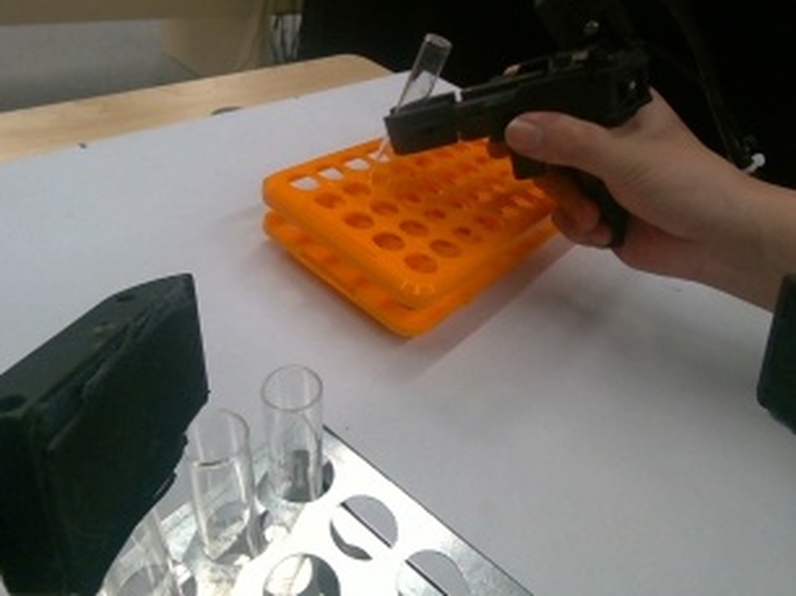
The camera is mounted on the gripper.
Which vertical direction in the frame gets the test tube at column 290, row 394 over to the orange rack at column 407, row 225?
Up.
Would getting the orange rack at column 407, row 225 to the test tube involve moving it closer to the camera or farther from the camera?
Closer.
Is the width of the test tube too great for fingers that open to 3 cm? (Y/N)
N.
